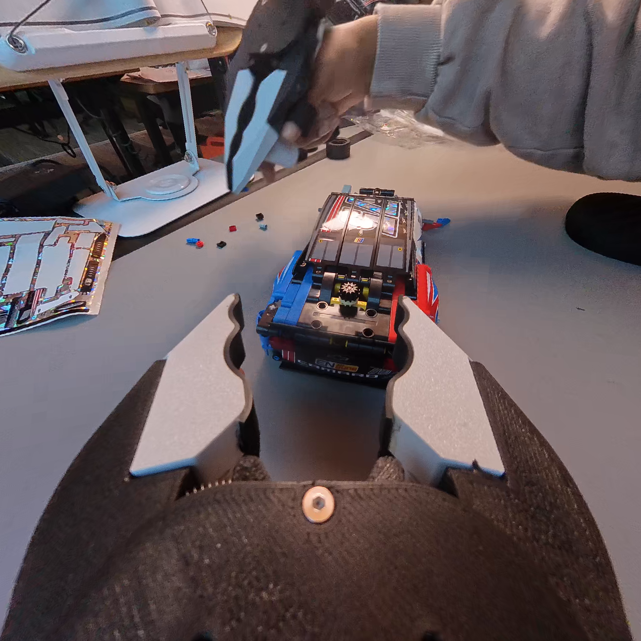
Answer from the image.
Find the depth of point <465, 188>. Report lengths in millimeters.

Roughly 386 mm.

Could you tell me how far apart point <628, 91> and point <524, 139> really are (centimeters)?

About 6.9 cm.

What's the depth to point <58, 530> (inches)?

That's 2.0 in.

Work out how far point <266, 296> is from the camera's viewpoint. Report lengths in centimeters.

Close to 25.3 cm.

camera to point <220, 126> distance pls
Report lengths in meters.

Approximately 1.810 m.

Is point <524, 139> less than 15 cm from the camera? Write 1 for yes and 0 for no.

0

